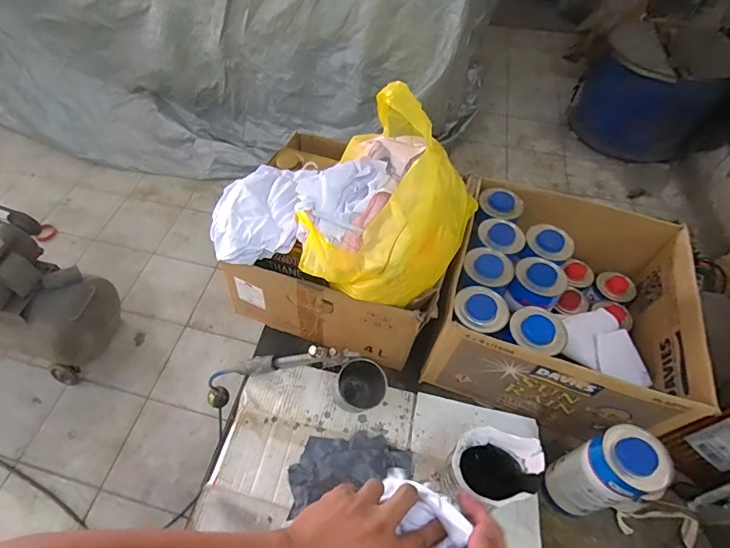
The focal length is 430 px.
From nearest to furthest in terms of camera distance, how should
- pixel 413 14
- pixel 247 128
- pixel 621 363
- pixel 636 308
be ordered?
pixel 621 363
pixel 636 308
pixel 413 14
pixel 247 128

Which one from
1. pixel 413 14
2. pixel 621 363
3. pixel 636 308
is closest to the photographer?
pixel 621 363

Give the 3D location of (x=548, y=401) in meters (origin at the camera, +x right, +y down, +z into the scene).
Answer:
(0.296, 0.209, 0.745)

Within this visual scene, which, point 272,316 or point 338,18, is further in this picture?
point 338,18

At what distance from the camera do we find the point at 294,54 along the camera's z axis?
5.956ft

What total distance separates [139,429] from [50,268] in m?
0.582

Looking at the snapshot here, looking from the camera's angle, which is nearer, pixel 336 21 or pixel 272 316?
pixel 272 316

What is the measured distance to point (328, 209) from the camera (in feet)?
2.054

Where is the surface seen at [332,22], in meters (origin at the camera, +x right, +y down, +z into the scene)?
(-0.137, -1.002, 1.713)

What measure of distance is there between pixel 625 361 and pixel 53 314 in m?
1.392

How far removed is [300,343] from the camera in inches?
33.03

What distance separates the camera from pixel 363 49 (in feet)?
5.791

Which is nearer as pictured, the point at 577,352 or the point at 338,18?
the point at 577,352

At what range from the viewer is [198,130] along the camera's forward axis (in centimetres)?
217.7

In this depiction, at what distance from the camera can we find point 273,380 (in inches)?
31.35

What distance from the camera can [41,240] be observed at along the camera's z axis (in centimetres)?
168.2

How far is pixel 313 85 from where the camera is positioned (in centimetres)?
190.8

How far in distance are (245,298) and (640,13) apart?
2579 mm

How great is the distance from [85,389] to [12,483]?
324mm

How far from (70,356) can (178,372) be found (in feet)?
1.187

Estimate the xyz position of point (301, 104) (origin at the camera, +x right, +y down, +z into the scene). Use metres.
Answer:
(-0.306, -0.790, 1.985)

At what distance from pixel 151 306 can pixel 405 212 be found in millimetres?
1367

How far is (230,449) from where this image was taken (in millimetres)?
708
